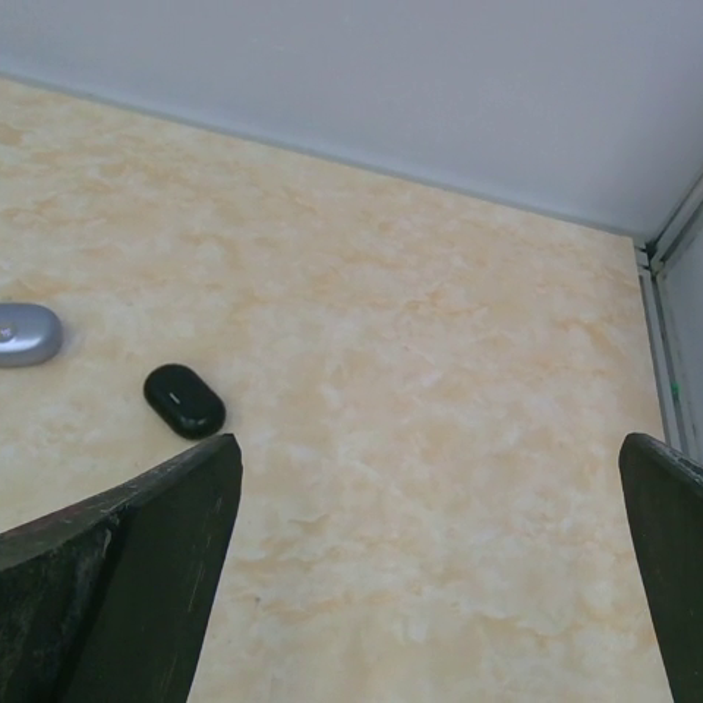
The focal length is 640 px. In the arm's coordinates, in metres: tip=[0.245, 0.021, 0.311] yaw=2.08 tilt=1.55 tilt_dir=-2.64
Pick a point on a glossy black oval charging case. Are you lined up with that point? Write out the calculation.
Glossy black oval charging case: pixel (185, 402)
Where the gripper would land if lowered straight down: (312, 701)
Gap right in the picture ≈ -0.114 m
Gap up in the picture ≈ 0.179 m
Picture right, in the arm's axes = (cos(yaw), sin(yaw)) = (cos(2.08), sin(2.08)) = (-0.487, 0.873)
Picture up, in the arm's axes = (-sin(yaw), cos(yaw)) = (-0.873, -0.487)
Move = gap right · picture right + gap up · picture up = -0.114 · (-0.487, 0.873) + 0.179 · (-0.873, -0.487) = (-0.101, -0.187) m
Goal = tip + move = (0.245, 0.021) + (-0.101, -0.187) = (0.144, -0.166) m
Distance to move = √((-0.101)² + (-0.187)²) = 0.213 m
Lined up (within 0.02 m)? 0.213 ≥ 0.02, so no
